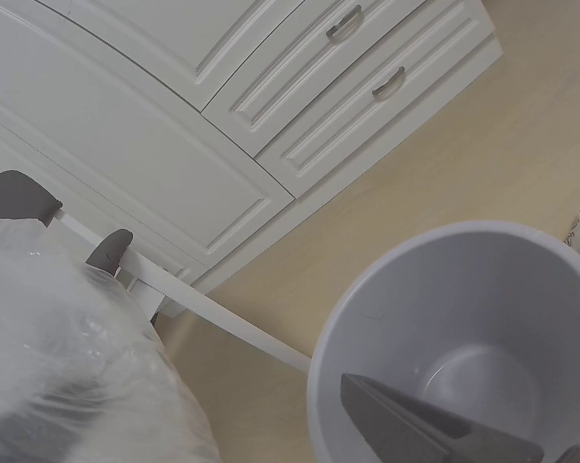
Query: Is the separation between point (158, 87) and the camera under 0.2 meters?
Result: No
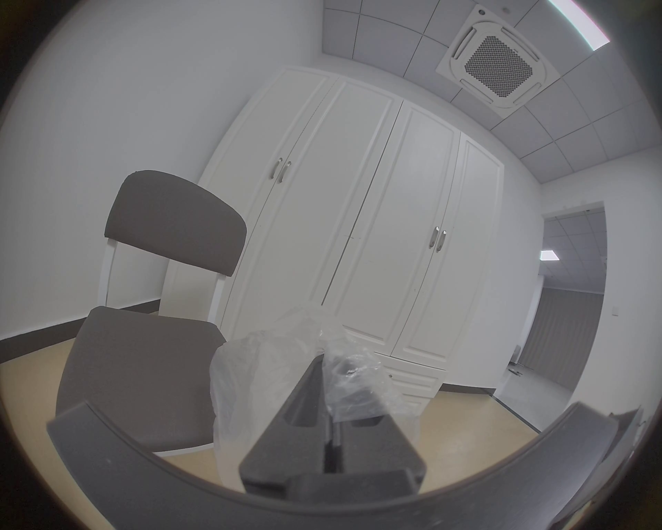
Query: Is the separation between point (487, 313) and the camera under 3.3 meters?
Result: Yes
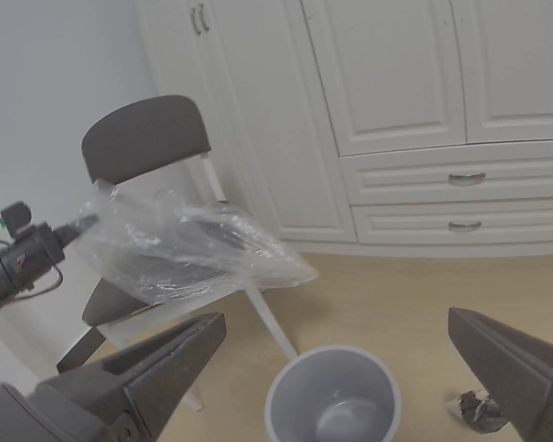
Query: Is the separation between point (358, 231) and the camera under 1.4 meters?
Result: Yes
